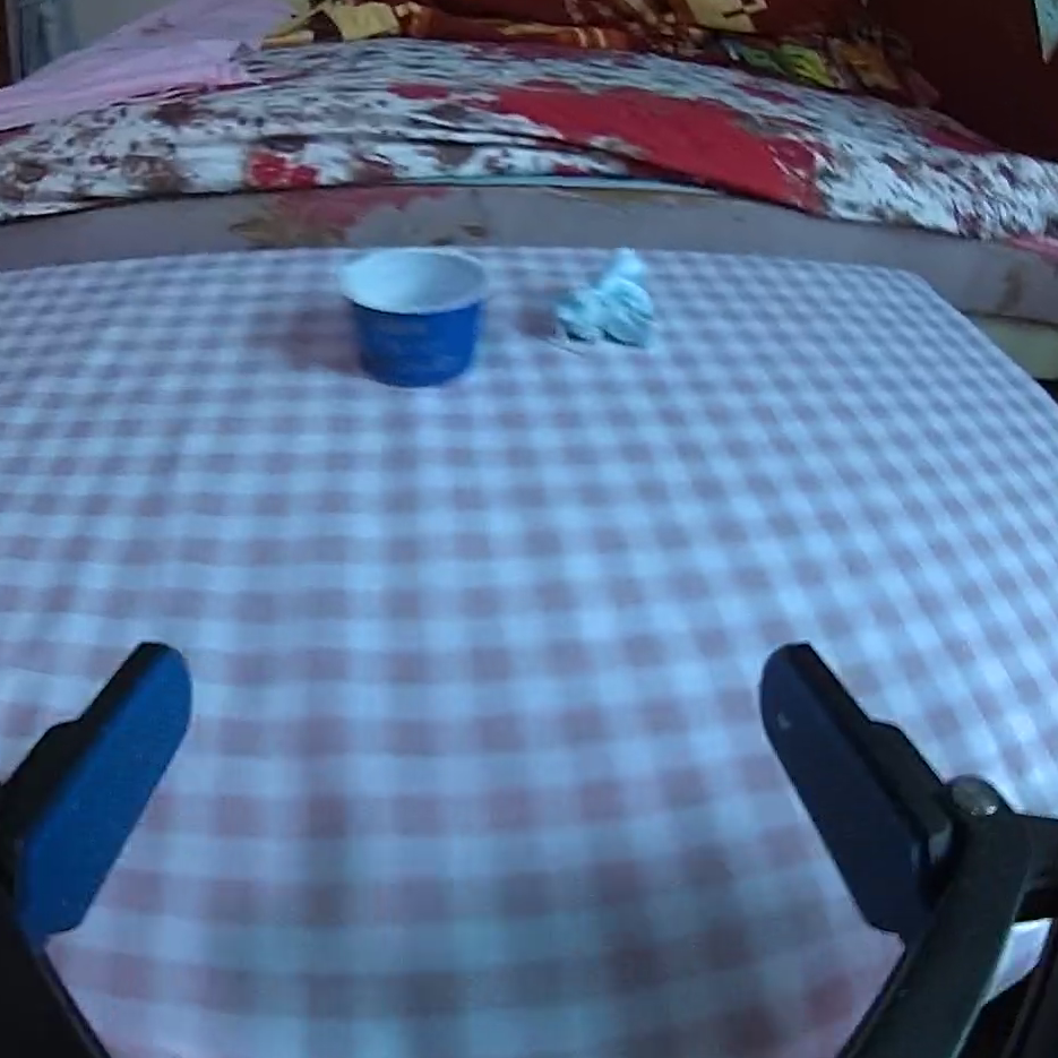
Operator: In standard image pixel coordinates, would the check x(the crumpled pale tissue) < x(the blue paper cup) pass?
Robot: no
Operator: After trading the spots of the blue paper cup and the crumpled pale tissue, which way would the blue paper cup have moved in the picture, left or right?
Robot: right
